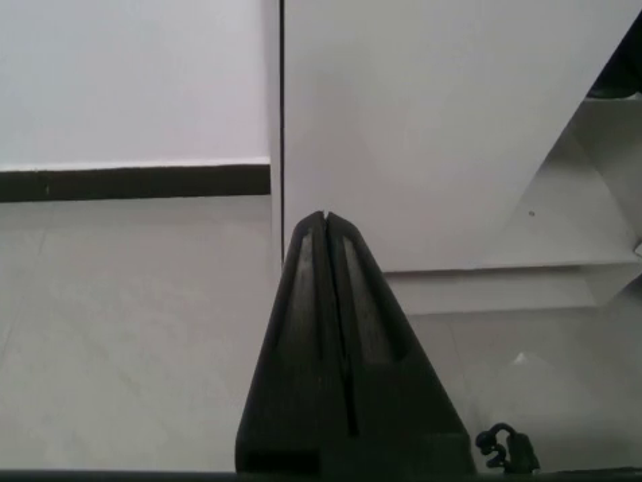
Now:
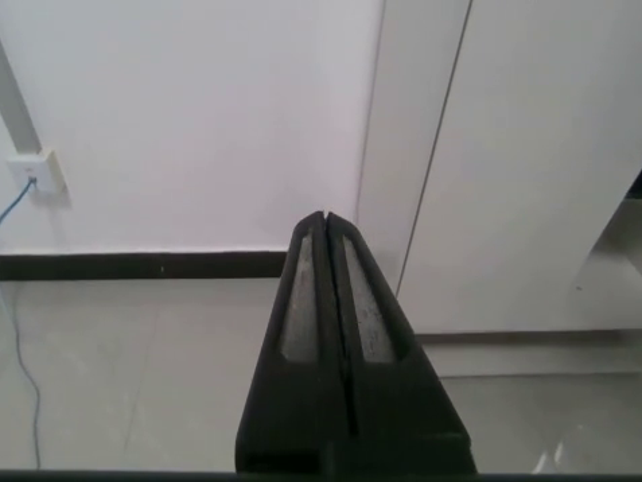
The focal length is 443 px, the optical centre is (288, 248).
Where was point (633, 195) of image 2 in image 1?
[605, 96]
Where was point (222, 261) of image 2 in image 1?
[113, 181]
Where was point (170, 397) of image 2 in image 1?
[42, 344]
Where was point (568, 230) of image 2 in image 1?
[502, 144]
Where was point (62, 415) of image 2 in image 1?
out of view
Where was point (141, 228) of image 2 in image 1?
[2, 141]
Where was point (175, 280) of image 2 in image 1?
[62, 204]
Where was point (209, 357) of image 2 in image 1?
[92, 296]
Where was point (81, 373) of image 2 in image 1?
out of view
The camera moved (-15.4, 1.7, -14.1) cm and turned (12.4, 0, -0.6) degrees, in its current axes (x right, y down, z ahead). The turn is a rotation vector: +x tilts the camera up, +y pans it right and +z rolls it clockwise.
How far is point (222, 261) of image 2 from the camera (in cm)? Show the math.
Same point in image 1: (113, 181)
Lens distortion: small
With the camera's turn undone = (113, 181) rotated by (-12.4, 0, 0.6) degrees = (115, 276)
Disparity in x = 115 - 222 = -107 px
Pixels from centre = 115 - 288 = -173 px
Depth = (focal length * move right - pixels from centre * move ahead) / disparity = (443 * (-15.4) - (-173) * (-14.1)) / (-107) = (-6822.2 - 2439.3) / (-107) = -9261.5 / (-107) = 86.6 cm
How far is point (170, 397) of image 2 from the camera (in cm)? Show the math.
Same point in image 1: (42, 344)
Lens distortion: small
With the camera's turn undone = (42, 344) rotated by (-12.4, 0, 0.6) degrees = (22, 448)
Disparity in x = 22 - 170 = -148 px
Pixels from centre = 22 - 288 = -266 px
Depth = (focal length * move right - pixels from centre * move ahead) / disparity = (443 * (-15.4) - (-266) * (-14.1)) / (-148) = (-6822.2 - 3750.6) / (-148) = -10572.8 / (-148) = 71.4 cm
